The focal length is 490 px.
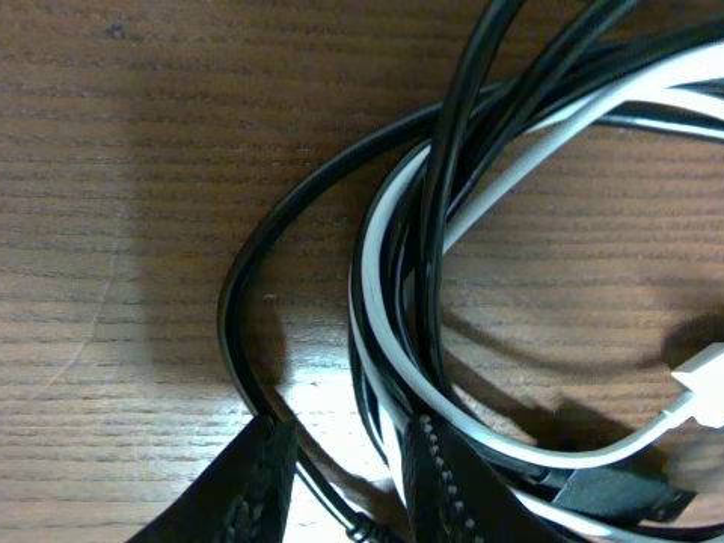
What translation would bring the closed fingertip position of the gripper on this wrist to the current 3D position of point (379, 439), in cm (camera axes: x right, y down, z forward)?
(0.7, 0.3, 1.2)

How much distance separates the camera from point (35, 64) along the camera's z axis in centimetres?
8.4

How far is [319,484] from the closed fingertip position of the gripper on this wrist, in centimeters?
2.2

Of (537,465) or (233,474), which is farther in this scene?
(537,465)

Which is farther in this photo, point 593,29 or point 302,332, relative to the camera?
point 302,332

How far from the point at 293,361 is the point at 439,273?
0.037 m

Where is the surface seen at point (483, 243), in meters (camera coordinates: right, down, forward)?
(0.025, -0.006, 0.103)

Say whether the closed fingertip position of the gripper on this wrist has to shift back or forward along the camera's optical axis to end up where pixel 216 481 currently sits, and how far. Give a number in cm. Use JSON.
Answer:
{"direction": "back", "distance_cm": 2.8}

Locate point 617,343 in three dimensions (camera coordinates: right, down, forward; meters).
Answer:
(0.058, 0.016, 0.113)

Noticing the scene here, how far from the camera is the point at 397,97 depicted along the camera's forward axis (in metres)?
0.093

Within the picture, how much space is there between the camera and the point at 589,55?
0.087m

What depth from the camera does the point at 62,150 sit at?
0.089 metres

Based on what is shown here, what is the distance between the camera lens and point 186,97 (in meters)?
0.089

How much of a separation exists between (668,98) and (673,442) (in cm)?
8.4

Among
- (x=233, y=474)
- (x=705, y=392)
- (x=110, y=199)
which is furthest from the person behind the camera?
(x=705, y=392)

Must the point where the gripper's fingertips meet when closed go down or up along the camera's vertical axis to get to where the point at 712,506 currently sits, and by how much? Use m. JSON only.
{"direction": "down", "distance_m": 0.028}

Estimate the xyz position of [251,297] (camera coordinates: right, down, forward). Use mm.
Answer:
(-23, 5, 100)

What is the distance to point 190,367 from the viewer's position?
10.3 centimetres

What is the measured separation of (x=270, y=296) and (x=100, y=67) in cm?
5.2

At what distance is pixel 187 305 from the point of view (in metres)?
0.099

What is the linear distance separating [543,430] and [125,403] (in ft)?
0.314

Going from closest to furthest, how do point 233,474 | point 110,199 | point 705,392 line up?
point 233,474 < point 110,199 < point 705,392

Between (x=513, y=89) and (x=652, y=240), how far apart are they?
0.049 meters

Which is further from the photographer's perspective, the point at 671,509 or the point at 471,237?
the point at 671,509

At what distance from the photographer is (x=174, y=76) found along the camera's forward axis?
0.287 feet

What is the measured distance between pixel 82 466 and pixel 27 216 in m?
0.056

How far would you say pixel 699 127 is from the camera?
94mm
